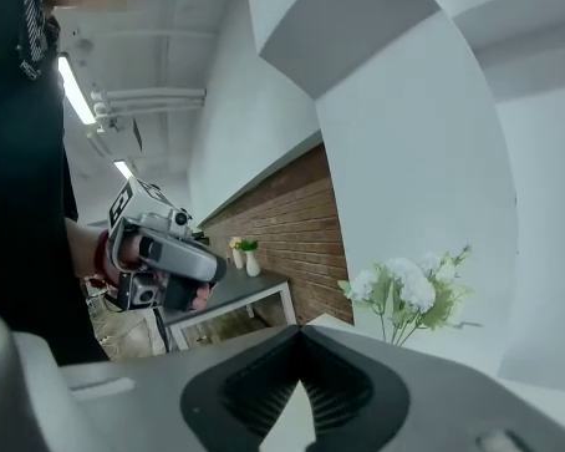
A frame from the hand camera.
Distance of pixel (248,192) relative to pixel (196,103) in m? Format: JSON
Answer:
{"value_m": 1.52}
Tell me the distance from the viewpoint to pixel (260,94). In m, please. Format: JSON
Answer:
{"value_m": 0.87}
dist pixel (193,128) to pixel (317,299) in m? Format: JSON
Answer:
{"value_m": 3.23}
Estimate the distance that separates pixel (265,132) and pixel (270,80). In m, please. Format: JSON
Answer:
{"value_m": 0.26}
